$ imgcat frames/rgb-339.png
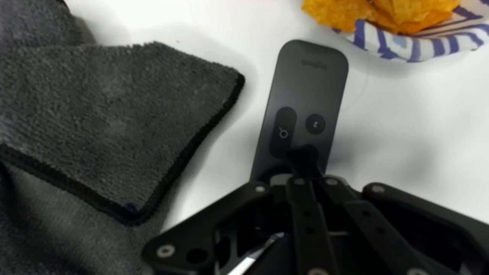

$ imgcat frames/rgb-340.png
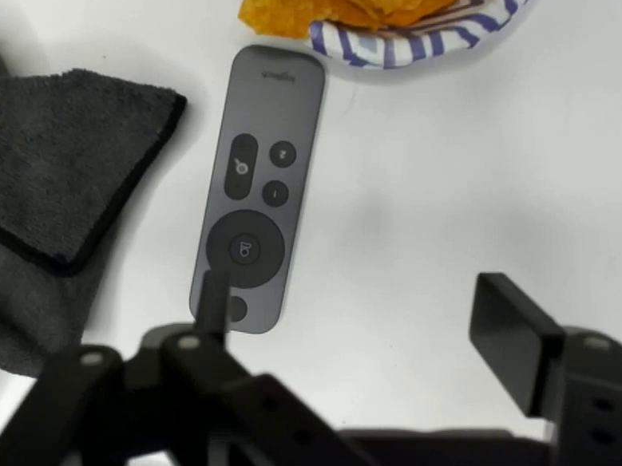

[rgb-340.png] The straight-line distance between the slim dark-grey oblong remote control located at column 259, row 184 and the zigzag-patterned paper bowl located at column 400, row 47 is 9 centimetres.
